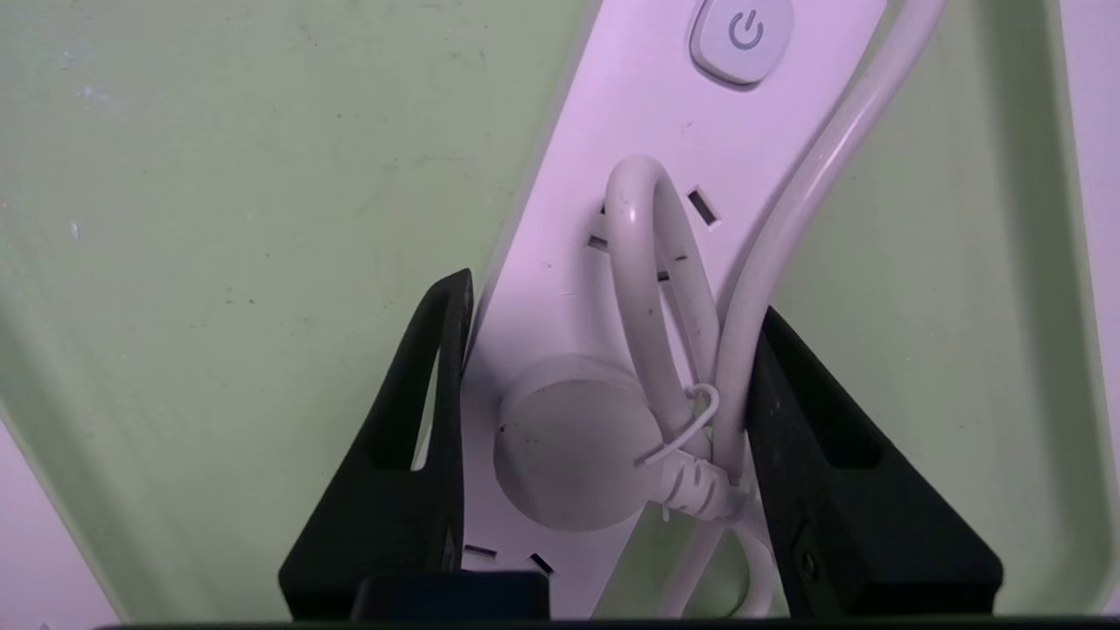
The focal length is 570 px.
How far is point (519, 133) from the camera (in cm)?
13.2
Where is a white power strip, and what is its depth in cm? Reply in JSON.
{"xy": [724, 132], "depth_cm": 10.9}
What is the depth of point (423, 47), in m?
0.128
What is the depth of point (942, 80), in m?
0.125
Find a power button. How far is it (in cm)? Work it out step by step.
Pixel: (745, 27)
Edges: (690, 42), (787, 42)
Apparent size = 787 − 690 = 97 px
True size ≈ 1.8 cm
Distance = focal length × true size ÷ apparent size = 570 × 1.8 ÷ 97 = 10.6 cm
